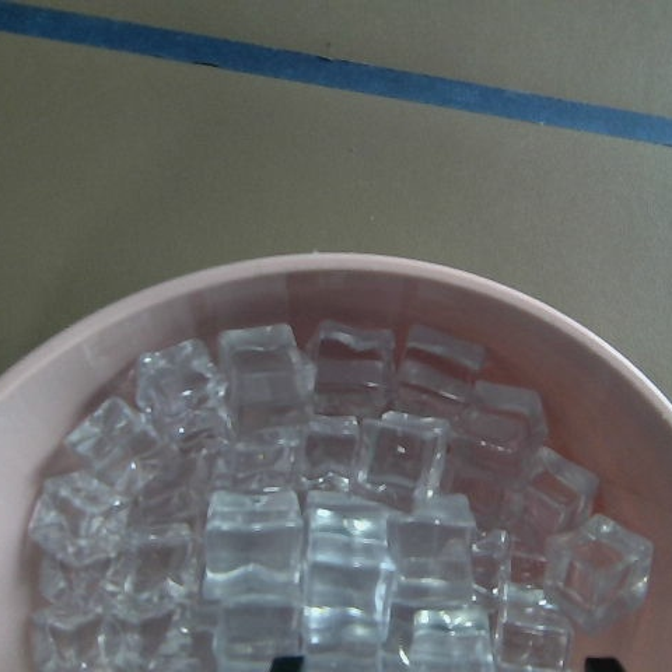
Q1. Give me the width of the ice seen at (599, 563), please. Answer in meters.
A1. 0.034

